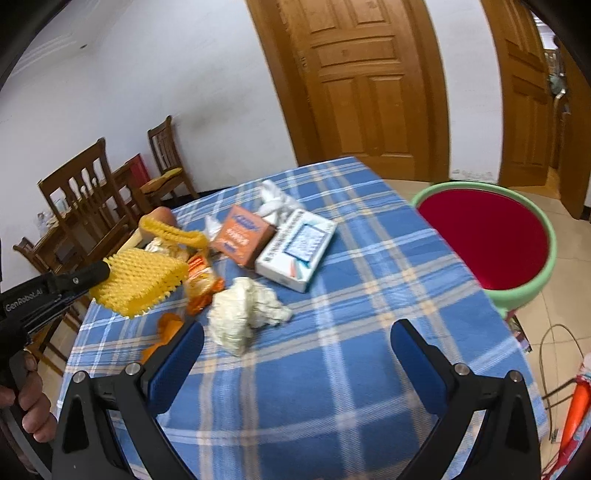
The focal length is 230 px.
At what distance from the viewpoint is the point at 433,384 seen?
0.206ft

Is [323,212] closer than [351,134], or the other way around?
[323,212]

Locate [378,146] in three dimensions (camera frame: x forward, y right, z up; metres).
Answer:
(1.353, 0.563, 0.758)

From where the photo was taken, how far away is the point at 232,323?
0.542 ft

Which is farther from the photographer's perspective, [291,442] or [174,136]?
[174,136]

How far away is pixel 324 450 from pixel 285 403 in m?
0.04

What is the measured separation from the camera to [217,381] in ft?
0.51

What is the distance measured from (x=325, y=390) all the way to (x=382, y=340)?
5.5cm

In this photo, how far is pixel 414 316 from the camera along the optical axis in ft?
0.52

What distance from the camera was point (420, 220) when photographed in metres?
0.24

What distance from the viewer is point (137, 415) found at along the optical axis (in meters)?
0.04

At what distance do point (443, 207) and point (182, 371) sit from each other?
42.3 cm

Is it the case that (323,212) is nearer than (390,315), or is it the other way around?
(390,315)

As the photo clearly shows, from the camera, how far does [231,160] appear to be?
5.206ft

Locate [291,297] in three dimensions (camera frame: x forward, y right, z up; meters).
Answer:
(0.207, -0.004, -0.037)

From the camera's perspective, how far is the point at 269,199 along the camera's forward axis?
27.9 cm

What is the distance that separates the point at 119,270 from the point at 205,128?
169.1 cm
